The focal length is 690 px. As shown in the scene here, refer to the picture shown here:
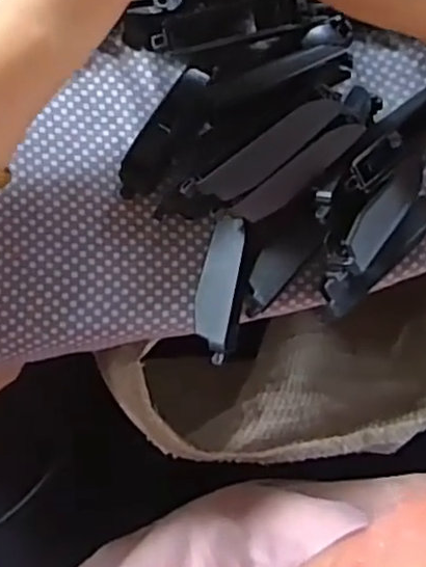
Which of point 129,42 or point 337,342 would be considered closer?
point 129,42

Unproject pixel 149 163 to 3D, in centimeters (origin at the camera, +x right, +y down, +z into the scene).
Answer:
(-3.1, -5.7, 32.5)

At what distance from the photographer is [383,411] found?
48.9 centimetres

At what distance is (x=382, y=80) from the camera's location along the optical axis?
13.27 inches

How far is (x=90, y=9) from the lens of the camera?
9.68 inches

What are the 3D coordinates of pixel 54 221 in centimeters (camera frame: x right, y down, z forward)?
(-7.6, -3.0, 32.8)

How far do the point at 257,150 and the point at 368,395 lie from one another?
28.5 centimetres

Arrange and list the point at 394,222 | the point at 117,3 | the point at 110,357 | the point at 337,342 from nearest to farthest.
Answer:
1. the point at 117,3
2. the point at 394,222
3. the point at 110,357
4. the point at 337,342

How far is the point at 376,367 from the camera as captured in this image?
604mm

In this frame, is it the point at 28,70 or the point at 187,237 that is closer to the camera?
the point at 28,70

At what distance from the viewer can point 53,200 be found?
12.96 inches

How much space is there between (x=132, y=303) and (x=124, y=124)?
0.290 feet

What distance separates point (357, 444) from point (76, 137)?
277 millimetres

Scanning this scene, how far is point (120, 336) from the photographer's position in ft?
1.079

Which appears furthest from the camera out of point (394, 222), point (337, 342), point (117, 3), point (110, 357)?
point (337, 342)

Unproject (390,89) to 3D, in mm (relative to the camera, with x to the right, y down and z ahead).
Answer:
(88, -97, 337)

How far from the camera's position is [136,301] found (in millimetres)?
326

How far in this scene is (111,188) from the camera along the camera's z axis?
331 mm

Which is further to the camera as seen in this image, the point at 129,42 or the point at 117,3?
the point at 129,42

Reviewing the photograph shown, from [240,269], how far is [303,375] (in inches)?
9.33

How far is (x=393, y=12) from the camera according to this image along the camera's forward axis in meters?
0.243

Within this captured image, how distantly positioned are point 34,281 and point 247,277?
0.101 metres
